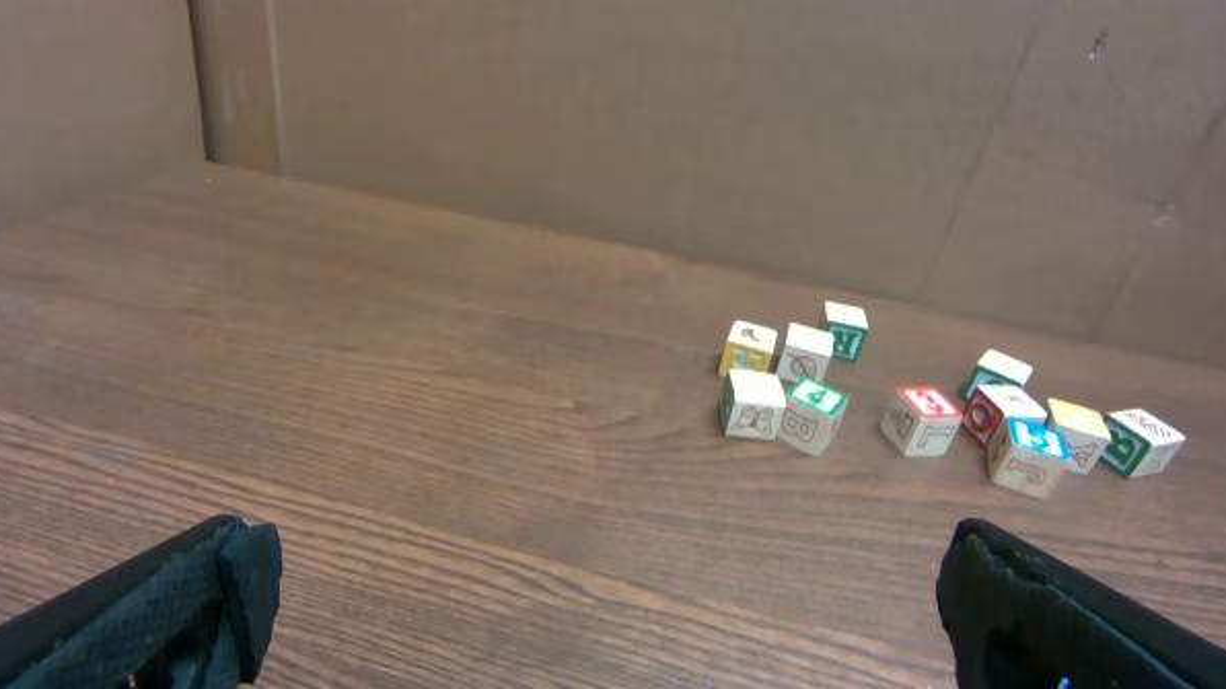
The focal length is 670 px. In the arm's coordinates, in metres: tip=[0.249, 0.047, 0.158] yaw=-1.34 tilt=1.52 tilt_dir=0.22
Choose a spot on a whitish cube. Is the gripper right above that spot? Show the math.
Whitish cube: at (1027, 459)
Spot straight below the gripper: below the image
Error right in the image ≈ 0.275 m
Error up in the image ≈ 0.224 m
Image right, in the arm's axes = (cos(yaw), sin(yaw)) = (cos(-1.34), sin(-1.34)) = (0.229, -0.973)
Image up, in the arm's axes = (-sin(yaw), cos(yaw)) = (0.973, 0.229)
Move = error right * image right + error up * image up = 0.275 * (0.229, -0.973) + 0.224 * (0.973, 0.229) = (0.281, -0.216) m
New position = tip + move = (0.249, 0.047) + (0.281, -0.216) = (0.530, -0.169) m
Distance to move = sqrt(0.281^2 + (-0.216)^2) = 0.354 m
Lined up (within 0.02 m)? 0.354 >= 0.02, so no
